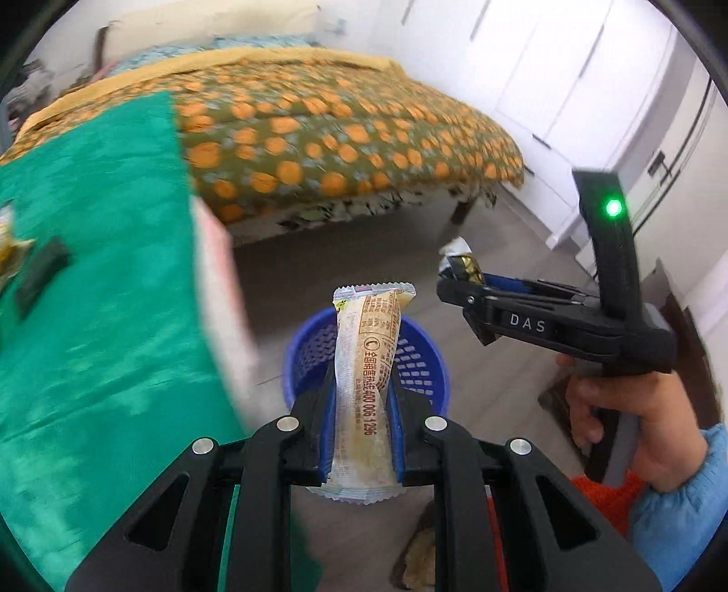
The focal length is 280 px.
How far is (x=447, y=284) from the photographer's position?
19.8 centimetres

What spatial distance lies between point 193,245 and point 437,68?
2.215 metres

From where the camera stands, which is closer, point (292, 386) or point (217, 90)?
point (292, 386)

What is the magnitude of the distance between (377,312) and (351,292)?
1.8 centimetres

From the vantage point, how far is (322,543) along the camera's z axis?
408 millimetres

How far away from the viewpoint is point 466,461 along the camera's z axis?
6.1 cm

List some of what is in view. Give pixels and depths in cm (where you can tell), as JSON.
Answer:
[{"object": "blue mesh basket", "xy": [423, 364]}, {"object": "orange-spotted quilt", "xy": [319, 137], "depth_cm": 43.9}, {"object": "long beige snack wrapper", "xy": [369, 360], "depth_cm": 10.9}, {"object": "green-covered table", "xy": [91, 296]}, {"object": "dark packet", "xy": [43, 273]}, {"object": "gold packet", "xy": [467, 263], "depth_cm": 19.7}]

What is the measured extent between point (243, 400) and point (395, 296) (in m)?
0.092

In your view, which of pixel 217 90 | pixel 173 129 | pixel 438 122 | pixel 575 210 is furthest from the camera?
pixel 575 210

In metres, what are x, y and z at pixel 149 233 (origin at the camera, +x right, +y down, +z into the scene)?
(-0.168, -0.055, 0.166)

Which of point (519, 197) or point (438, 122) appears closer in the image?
point (438, 122)

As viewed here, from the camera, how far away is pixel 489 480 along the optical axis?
0.063 m

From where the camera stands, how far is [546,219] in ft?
4.457

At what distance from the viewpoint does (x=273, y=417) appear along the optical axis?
539mm

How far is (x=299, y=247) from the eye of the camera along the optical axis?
32.68 inches

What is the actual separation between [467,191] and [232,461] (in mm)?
1031

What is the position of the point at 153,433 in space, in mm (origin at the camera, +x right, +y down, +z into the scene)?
(-104, 63, 97)

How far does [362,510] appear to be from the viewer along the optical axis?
471mm
